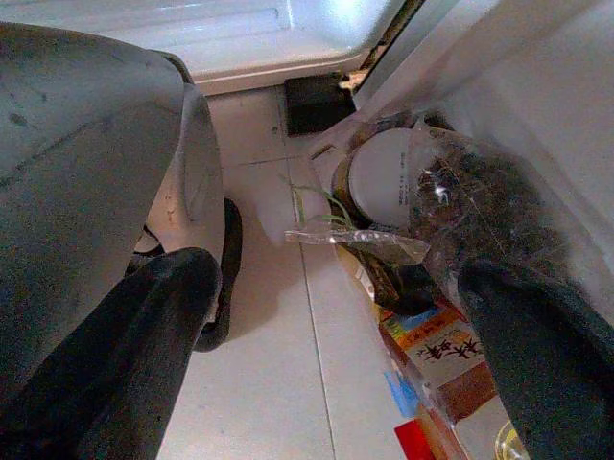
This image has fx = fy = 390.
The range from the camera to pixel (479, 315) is 9.6 cm.
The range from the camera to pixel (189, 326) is 8.6 cm.
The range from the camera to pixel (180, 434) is 52.6 cm.
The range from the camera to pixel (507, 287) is 8.3 cm.
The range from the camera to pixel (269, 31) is 45.5 cm.
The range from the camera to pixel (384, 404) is 51.9 cm.
